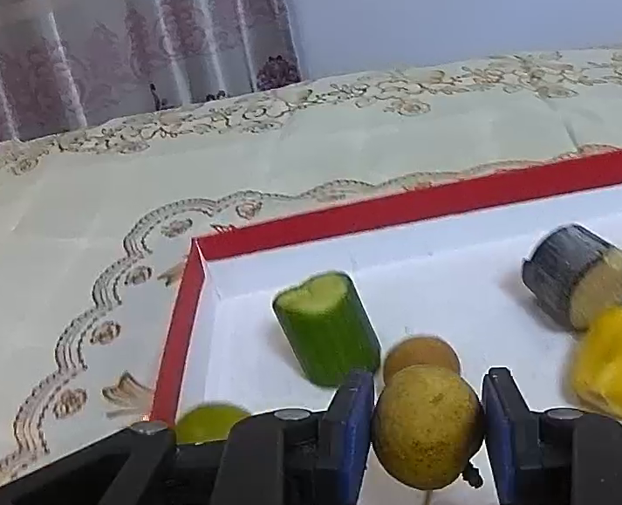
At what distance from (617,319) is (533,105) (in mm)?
293

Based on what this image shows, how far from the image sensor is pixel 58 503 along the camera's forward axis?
8.5 cm

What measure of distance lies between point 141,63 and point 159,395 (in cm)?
97.3

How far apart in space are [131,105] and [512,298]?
89.9 centimetres

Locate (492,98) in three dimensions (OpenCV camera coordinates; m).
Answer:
(0.141, -0.122, 0.490)

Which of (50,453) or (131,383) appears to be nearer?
(50,453)

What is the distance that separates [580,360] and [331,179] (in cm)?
24.0

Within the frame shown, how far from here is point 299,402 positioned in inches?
9.78

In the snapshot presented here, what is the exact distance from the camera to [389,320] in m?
0.28

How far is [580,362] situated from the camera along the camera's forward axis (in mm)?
214

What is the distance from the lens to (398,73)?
0.58 m

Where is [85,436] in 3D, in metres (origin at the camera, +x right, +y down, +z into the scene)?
(-0.098, 0.077, 0.259)

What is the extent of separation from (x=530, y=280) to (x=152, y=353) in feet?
0.57

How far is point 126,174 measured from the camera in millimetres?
504

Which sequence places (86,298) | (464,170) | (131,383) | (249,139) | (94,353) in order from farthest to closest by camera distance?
(249,139), (464,170), (86,298), (94,353), (131,383)

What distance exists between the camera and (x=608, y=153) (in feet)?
0.98

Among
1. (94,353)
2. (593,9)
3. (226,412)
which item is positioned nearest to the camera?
(226,412)

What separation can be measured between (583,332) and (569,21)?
1005mm

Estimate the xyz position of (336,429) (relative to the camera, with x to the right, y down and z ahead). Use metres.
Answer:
(0.004, 0.030, 0.108)

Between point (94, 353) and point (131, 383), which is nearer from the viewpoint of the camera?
point (131, 383)

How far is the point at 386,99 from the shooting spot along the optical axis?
519 millimetres

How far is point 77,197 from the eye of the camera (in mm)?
489

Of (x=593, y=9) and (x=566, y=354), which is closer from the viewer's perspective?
(x=566, y=354)
